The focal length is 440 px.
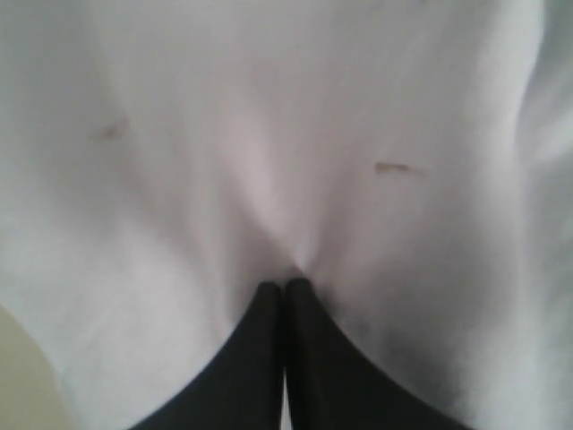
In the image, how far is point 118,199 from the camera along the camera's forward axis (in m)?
0.128

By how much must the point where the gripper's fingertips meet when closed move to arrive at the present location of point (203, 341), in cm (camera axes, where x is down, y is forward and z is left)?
(1.0, 0.7, 2.3)

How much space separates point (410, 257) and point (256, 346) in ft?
0.145

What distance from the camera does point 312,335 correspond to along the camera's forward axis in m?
0.088

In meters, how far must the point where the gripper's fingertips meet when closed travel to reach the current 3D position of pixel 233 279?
0.017

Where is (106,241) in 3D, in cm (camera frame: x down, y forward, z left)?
(1.3, 13.0, 5.2)

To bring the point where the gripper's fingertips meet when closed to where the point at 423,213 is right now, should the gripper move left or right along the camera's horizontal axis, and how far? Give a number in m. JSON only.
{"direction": "right", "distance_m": 0.033}

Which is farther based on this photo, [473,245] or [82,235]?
[82,235]

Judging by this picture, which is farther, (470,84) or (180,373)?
(180,373)

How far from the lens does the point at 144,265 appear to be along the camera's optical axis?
129mm

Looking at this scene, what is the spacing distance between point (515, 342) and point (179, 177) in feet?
0.304

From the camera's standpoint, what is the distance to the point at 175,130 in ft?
0.394

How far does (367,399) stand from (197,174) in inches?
2.92

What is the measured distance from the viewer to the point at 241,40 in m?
0.110

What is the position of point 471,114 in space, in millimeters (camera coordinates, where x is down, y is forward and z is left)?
(-18, 96, -40)

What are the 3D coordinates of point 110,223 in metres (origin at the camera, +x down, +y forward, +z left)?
(0.008, 0.129, 0.051)

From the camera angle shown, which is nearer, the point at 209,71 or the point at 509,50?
the point at 509,50

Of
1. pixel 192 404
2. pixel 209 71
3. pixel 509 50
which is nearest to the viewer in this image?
pixel 192 404

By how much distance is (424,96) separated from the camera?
9.9cm

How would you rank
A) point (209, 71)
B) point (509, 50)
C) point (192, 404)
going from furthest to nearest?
point (209, 71)
point (509, 50)
point (192, 404)

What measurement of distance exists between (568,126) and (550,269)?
0.031 m

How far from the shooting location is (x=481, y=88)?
94 millimetres

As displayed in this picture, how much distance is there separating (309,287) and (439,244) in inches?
1.30

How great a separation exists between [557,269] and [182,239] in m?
0.092

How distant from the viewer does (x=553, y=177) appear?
92mm

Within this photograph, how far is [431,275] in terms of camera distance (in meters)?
0.106
